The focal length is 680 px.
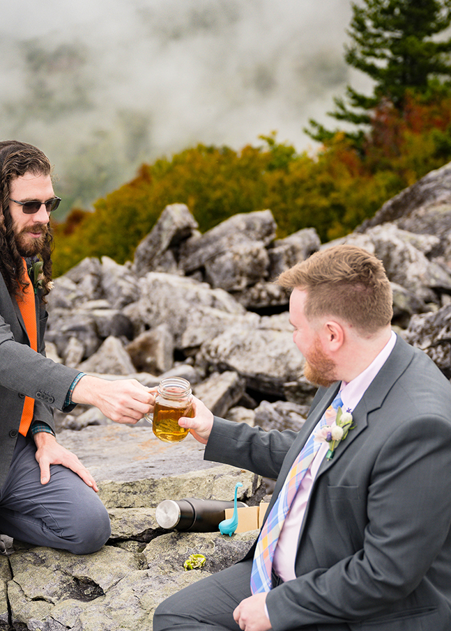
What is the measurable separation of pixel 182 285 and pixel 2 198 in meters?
8.92

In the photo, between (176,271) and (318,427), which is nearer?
(318,427)

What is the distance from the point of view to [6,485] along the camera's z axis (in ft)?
12.8

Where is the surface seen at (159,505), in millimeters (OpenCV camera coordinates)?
(-416, 1197, 4216)

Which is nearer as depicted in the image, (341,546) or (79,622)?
(341,546)

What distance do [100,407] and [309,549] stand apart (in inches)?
47.3

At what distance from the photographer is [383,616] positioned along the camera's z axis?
2443 millimetres

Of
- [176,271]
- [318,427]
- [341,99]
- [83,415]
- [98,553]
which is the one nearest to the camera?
[318,427]

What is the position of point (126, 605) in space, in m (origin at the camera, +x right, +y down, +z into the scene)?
(-0.52, 1.53, 3.48)

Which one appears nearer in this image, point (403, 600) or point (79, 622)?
point (403, 600)

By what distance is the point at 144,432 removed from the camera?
6897 millimetres

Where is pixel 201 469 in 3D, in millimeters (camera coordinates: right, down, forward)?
(-182, 1192, 5203)

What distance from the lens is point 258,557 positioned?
287 centimetres

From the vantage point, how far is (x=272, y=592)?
2512 millimetres

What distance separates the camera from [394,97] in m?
33.8

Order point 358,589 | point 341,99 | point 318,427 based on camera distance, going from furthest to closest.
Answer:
point 341,99 > point 318,427 > point 358,589

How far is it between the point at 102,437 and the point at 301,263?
4.66 metres

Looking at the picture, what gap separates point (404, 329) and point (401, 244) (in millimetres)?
3784

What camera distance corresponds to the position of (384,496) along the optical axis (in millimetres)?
2343

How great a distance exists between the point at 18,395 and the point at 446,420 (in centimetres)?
237

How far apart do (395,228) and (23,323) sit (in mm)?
12466

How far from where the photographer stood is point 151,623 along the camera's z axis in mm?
3343

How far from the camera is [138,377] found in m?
8.71
